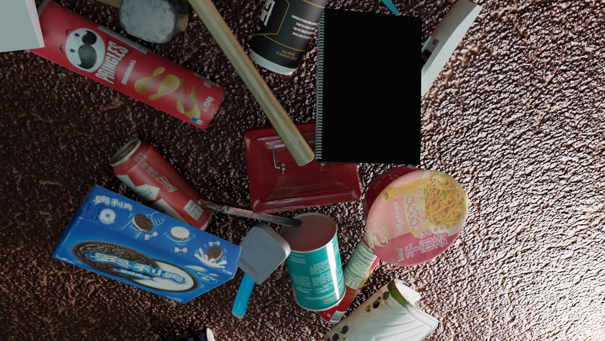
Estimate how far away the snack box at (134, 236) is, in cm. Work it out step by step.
Edge pixels: (74, 212), (230, 279)
Physical span across the line of sight ≈ 26.6 cm
Span in the image = √((230 − 74)² + (279 − 212)²) = 170 px
Focal length ≈ 430 px
Distance from the camera = focal length × physical span ÷ span in the image = 430 × 26.6 ÷ 170 = 67.3 cm
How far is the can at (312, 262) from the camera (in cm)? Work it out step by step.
Edge pixels: (306, 212), (325, 309)
Physical span across the line of sight ≈ 17.4 cm
Span in the image = √((325 − 306)² + (309 − 212)²) = 99 px
Distance from the camera = focal length × physical span ÷ span in the image = 430 × 17.4 ÷ 99 = 75.6 cm
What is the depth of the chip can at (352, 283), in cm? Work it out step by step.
Edge pixels: (369, 247), (324, 321)
Physical span across the line of sight ≈ 16.6 cm
Span in the image = √((369 − 324)² + (321 − 247)²) = 87 px
Distance from the camera = focal length × physical span ÷ span in the image = 430 × 16.6 ÷ 87 = 82.0 cm
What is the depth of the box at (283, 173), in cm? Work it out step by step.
Edge pixels: (246, 168), (356, 168)
Physical span across the line of sight ≈ 16.9 cm
Span in the image = 356 − 246 = 110 px
Distance from the camera = focal length × physical span ÷ span in the image = 430 × 16.9 ÷ 110 = 66.1 cm
